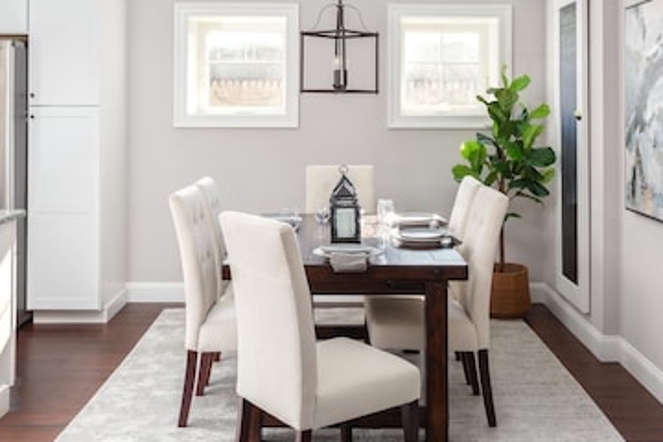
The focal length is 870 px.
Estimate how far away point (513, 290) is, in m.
5.902
